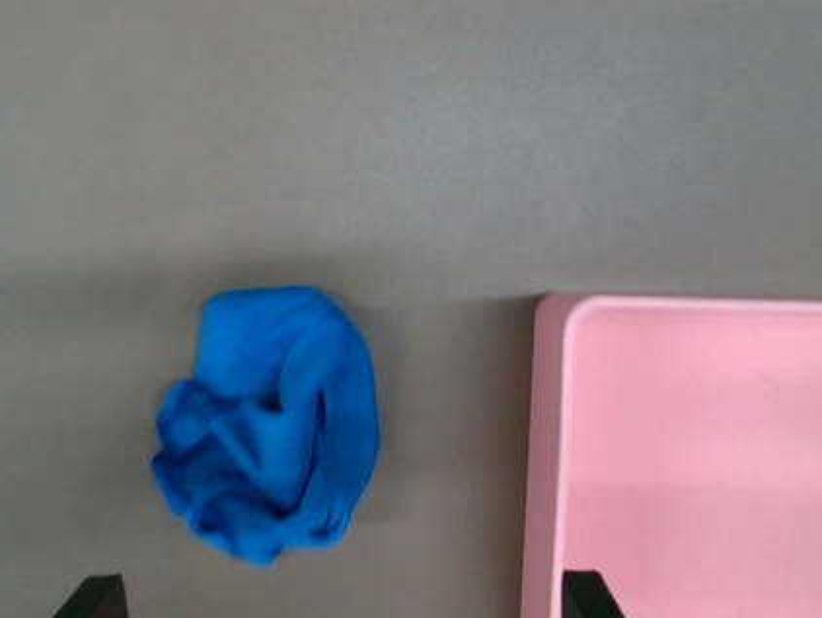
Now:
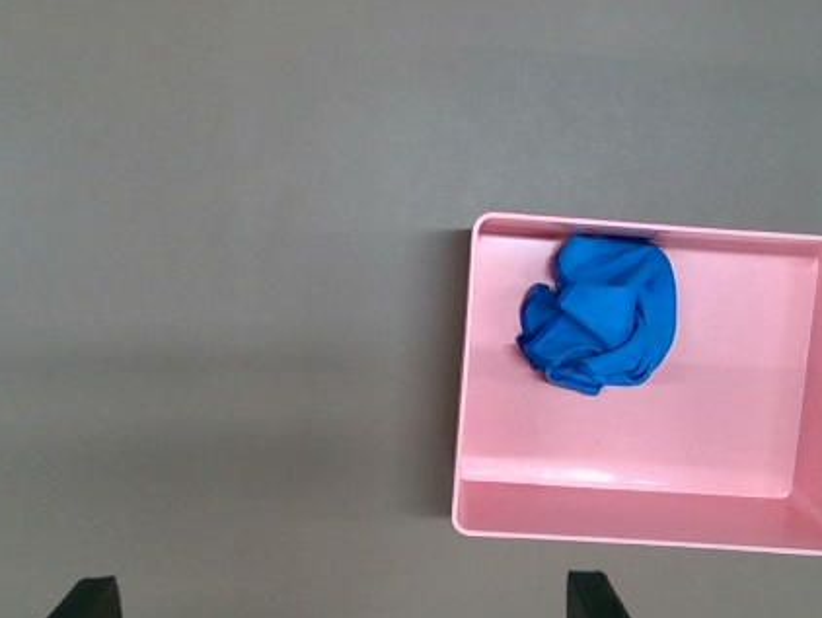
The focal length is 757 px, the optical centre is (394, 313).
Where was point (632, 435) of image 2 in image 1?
[794, 600]
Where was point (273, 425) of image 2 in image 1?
[233, 615]
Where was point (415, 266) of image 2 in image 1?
[448, 358]
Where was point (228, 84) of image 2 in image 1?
[121, 73]
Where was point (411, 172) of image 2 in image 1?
[435, 207]
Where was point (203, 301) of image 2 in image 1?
[107, 430]
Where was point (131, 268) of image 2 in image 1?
out of view
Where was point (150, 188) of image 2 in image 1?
[5, 252]
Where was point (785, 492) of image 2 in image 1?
out of view
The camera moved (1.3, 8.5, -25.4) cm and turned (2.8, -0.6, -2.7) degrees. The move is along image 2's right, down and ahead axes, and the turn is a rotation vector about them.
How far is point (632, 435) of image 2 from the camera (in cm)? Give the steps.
Match in image 1: (794, 600)
Lens distortion: small
With the camera's turn undone = (794, 600) rotated by (-2.8, 0.6, 2.7) degrees = (797, 664)
Shift in y = 664 - 435 = 229 px
Pixels from centre = 664 - 313 = 351 px
Depth = (focal length × move down - pixels from centre × move ahead) / shift = (757 × 8.5 - 351 × (-25.4)) / 229 = (6434.5 - (-8915.4)) / 229 = 15349.9 / 229 = 67.0 cm
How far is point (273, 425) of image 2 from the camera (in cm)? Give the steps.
Match in image 1: (233, 615)
Lens distortion: small
With the camera's turn undone = (233, 615) rotated by (-2.8, 0.6, 2.7) degrees = (223, 650)
Shift in y = 650 - 425 = 225 px
Pixels from centre = 650 - 313 = 337 px
Depth = (focal length × move down - pixels from centre × move ahead) / shift = (757 × 8.5 - 337 × (-25.4)) / 225 = (6434.5 - (-8559.8)) / 225 = 14994.3 / 225 = 66.6 cm
